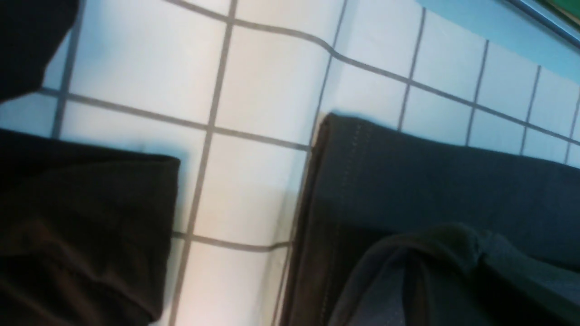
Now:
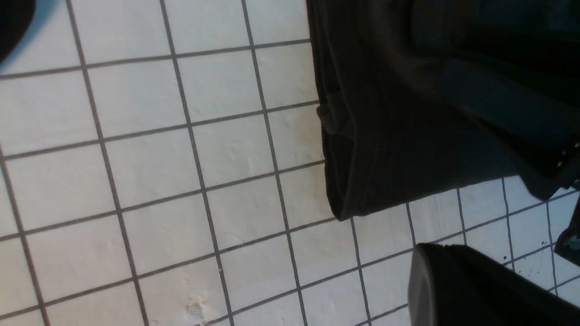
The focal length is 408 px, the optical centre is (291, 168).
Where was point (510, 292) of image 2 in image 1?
on the gripper
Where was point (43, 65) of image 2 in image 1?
out of view
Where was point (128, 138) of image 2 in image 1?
out of view
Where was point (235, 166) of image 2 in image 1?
out of view
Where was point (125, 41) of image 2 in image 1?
out of view
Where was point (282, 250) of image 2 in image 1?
out of view
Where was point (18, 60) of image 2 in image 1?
out of view
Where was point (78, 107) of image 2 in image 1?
out of view
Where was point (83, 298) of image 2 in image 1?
out of view
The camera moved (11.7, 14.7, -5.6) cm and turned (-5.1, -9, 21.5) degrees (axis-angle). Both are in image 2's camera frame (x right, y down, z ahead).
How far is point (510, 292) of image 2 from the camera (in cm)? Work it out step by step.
In image 1: it moves with the camera, so can't triangulate
Estimated depth ≈ 9.2 cm
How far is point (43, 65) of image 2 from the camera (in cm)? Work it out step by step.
In image 1: out of view, so can't triangulate
Estimated depth ≈ 21.0 cm
